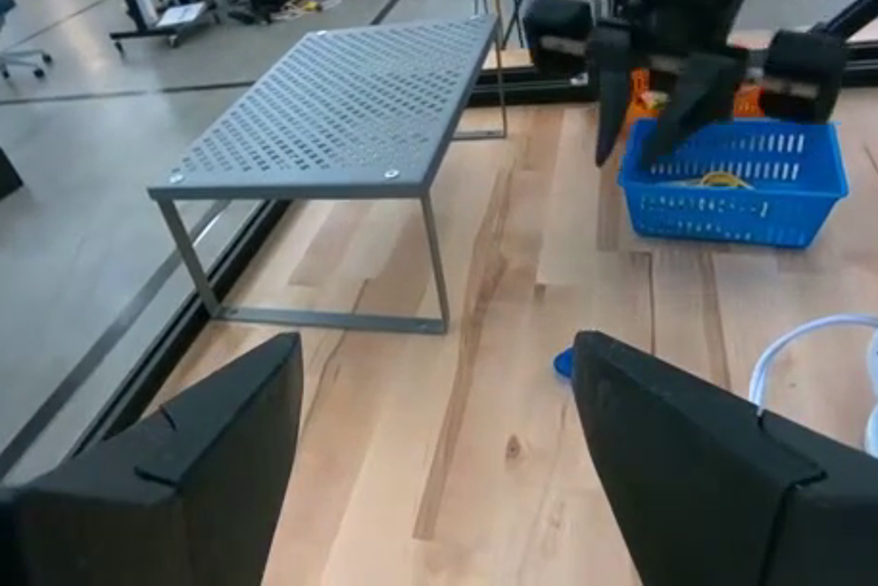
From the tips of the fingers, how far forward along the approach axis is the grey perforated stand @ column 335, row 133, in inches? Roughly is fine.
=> About 15 in, forward only.
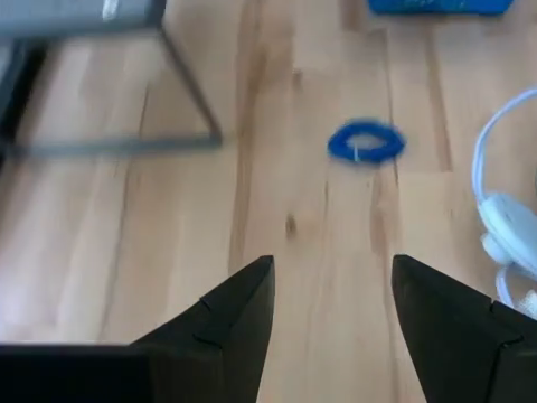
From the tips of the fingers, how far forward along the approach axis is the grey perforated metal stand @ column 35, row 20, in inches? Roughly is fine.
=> About 5 in, forward only.
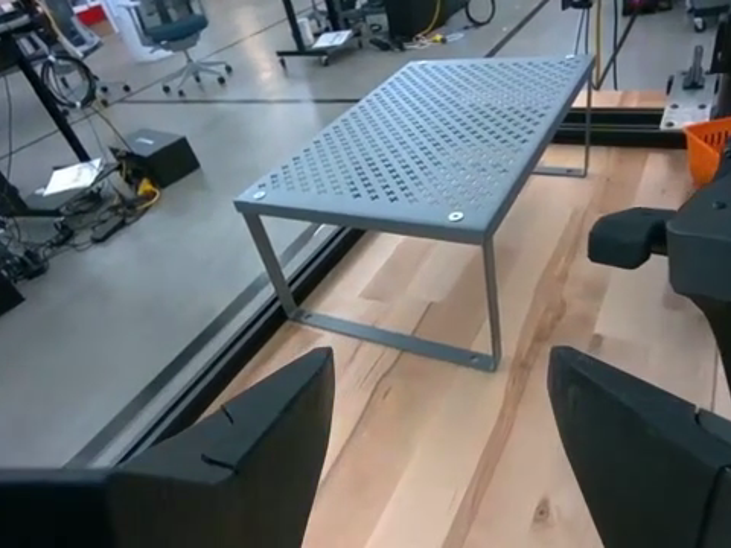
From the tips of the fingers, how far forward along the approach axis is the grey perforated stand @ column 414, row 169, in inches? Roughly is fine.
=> About 11 in, forward only.
